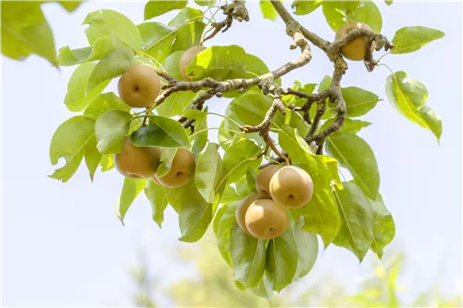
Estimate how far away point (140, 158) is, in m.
1.75
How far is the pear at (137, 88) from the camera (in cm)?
174.4
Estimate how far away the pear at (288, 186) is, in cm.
176.0
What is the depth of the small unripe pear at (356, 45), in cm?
194.8
